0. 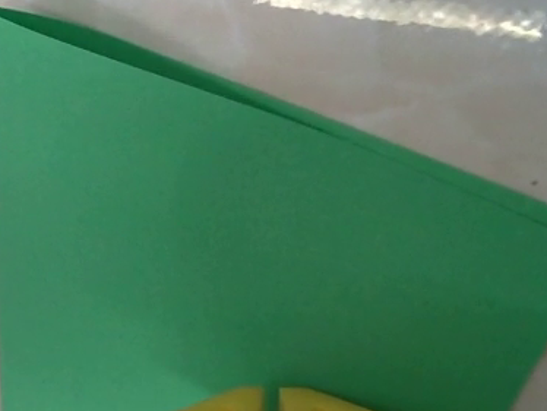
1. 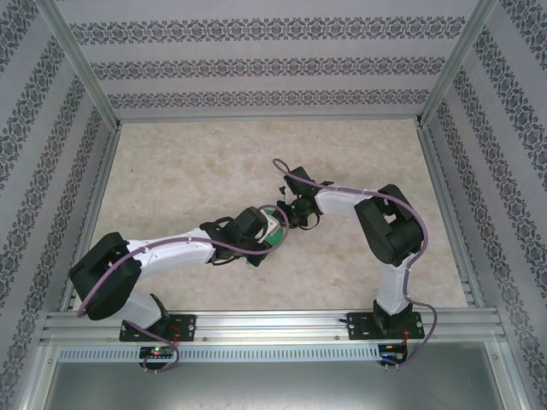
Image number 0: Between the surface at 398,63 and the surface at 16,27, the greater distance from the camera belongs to the surface at 16,27.
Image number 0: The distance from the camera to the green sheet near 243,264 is 0.088 meters.
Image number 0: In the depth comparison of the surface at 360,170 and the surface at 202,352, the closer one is the surface at 360,170.
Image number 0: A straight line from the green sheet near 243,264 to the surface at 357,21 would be 0.040 meters long.
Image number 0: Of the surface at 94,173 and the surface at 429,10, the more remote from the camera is the surface at 94,173.
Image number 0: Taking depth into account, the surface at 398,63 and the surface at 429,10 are 0.007 meters apart.
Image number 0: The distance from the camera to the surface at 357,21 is 0.069 meters.
